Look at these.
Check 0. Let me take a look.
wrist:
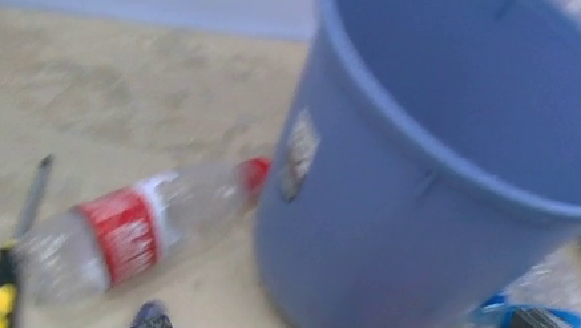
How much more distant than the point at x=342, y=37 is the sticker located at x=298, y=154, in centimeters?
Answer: 6.9
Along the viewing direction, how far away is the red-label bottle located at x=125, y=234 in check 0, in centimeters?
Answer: 44.3
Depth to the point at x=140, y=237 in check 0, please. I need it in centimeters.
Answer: 45.1
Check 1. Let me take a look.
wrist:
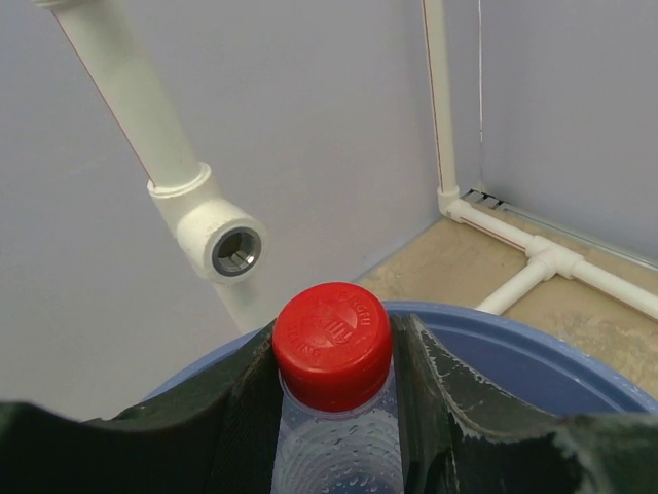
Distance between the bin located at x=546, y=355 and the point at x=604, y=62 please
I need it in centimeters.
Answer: 48.1
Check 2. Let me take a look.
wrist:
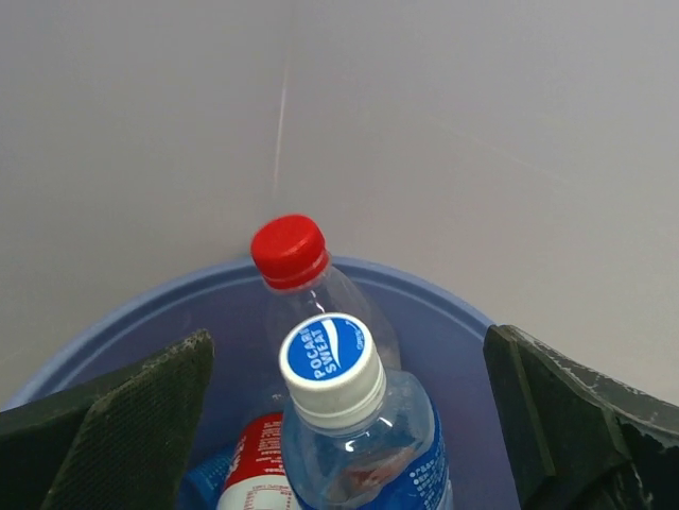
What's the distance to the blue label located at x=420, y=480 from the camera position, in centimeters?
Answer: 16.4
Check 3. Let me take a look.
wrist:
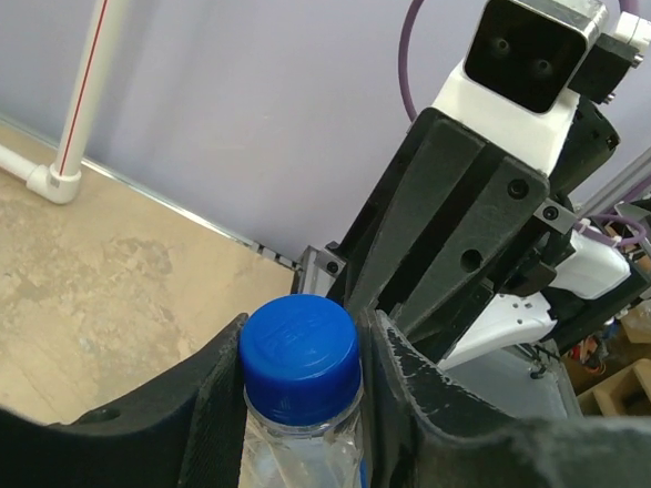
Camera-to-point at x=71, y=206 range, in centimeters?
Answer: 59.8
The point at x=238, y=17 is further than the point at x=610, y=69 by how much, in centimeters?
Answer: 38.4
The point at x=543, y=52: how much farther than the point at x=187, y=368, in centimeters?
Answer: 8.2
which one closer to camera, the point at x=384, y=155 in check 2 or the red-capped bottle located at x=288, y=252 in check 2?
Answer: red-capped bottle located at x=288, y=252 in check 2
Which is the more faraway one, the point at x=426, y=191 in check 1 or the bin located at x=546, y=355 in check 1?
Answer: point at x=426, y=191 in check 1
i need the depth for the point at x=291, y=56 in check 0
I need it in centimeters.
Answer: 74.3
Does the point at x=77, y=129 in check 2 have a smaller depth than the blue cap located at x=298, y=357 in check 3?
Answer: No
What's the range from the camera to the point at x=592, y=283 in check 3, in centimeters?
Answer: 44.3
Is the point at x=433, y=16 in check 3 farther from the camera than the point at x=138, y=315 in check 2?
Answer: Yes
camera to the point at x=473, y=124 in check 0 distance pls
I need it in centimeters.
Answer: 49.9
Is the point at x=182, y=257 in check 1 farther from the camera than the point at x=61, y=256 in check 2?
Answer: Yes
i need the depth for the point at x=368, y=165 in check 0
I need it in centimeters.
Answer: 31.4
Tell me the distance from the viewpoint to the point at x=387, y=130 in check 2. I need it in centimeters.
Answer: 48.2
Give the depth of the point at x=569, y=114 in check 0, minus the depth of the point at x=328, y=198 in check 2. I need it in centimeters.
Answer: -14.3
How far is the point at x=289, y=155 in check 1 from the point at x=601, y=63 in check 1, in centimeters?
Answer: 38.8
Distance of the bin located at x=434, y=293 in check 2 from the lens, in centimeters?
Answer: 24.6
